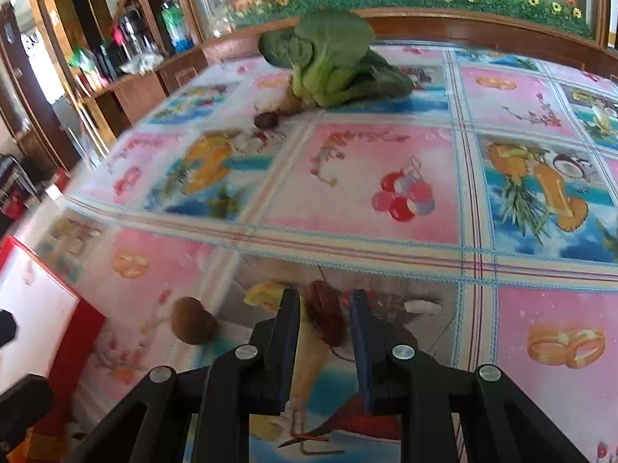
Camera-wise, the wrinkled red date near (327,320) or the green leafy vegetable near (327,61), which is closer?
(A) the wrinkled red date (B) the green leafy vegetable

A

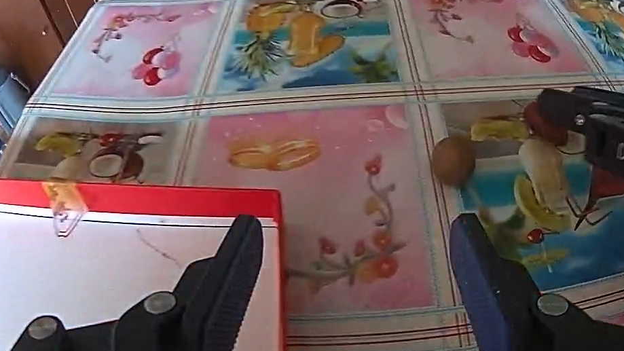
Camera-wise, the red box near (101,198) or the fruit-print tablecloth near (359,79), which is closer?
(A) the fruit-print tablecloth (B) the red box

B

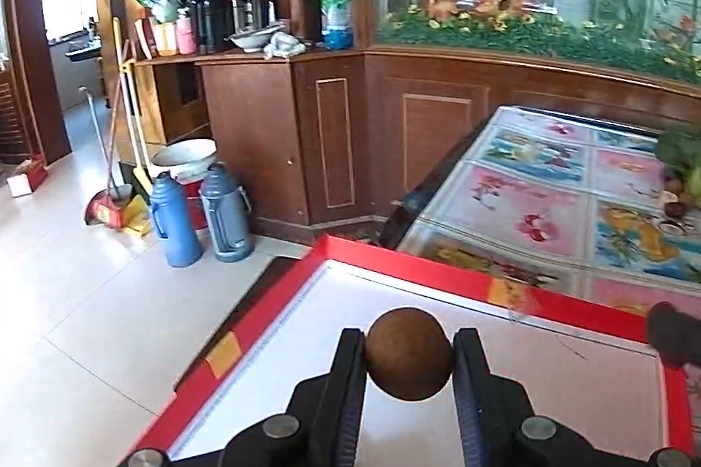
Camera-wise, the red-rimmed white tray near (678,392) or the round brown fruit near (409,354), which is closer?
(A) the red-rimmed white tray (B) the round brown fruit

B

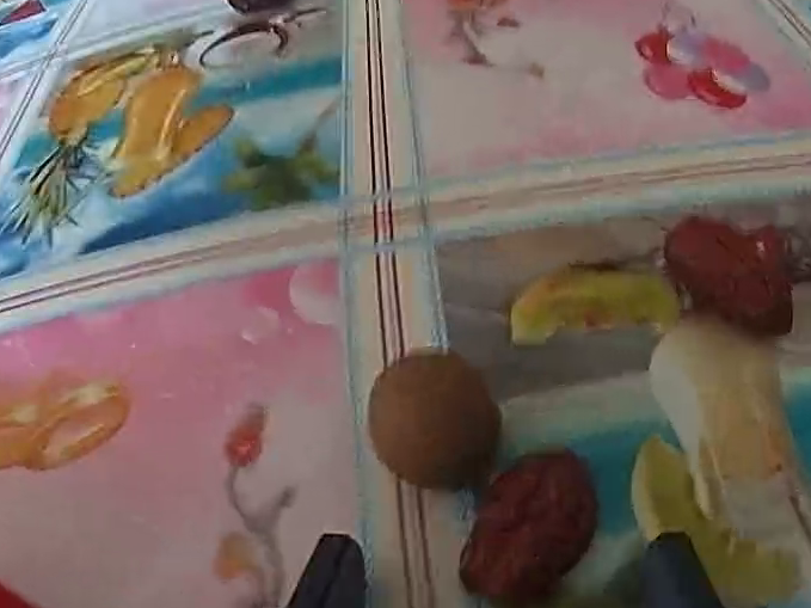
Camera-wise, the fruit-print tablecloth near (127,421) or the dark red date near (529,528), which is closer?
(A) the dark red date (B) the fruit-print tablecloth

A

